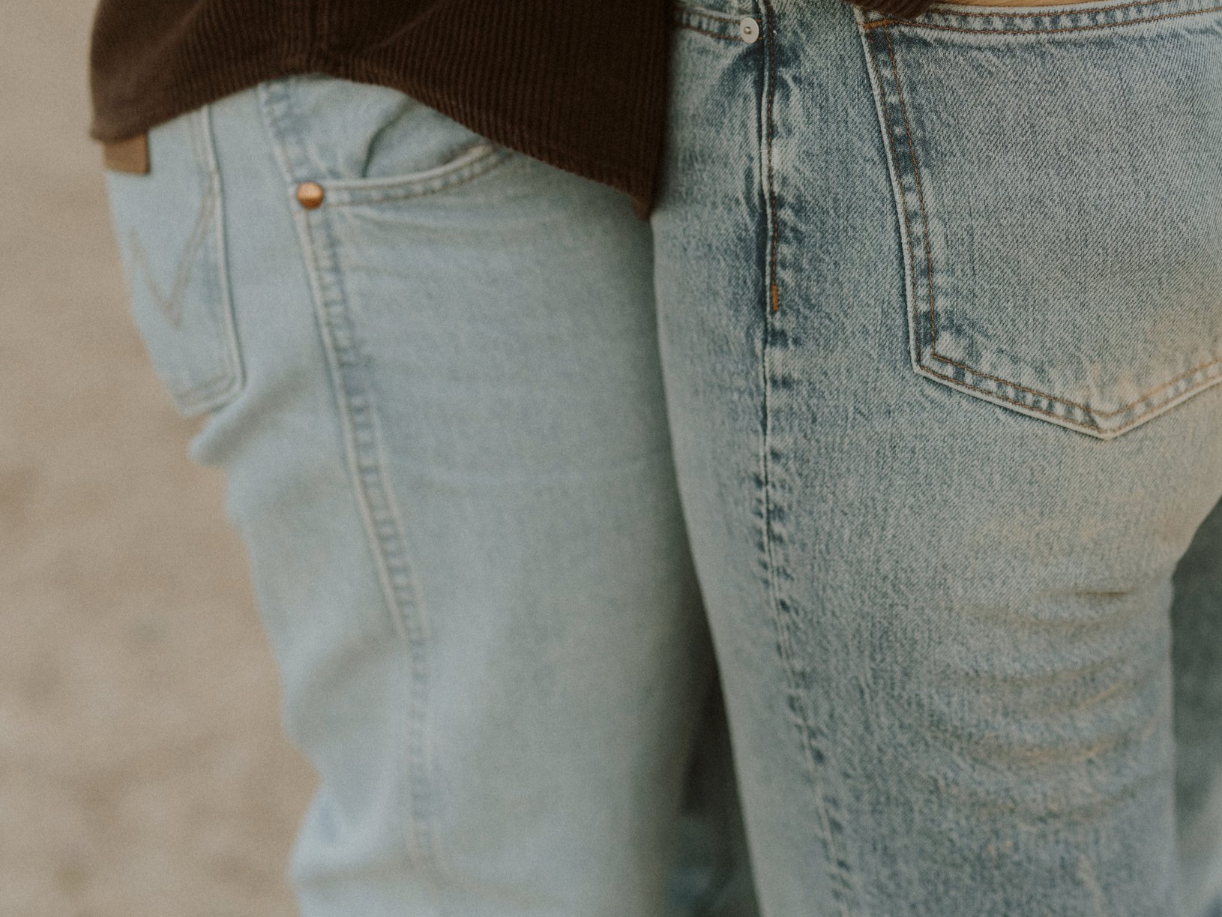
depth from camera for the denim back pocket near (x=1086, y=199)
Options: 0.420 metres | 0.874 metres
0.874 metres
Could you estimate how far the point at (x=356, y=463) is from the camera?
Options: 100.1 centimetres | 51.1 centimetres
100.1 centimetres
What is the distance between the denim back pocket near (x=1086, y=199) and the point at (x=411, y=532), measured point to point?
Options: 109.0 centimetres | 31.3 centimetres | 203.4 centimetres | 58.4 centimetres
31.3 centimetres
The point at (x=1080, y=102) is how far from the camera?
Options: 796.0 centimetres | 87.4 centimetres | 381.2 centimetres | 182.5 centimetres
87.4 centimetres
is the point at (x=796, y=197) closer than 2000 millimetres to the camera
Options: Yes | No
Yes
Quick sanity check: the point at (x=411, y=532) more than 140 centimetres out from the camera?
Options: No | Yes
No
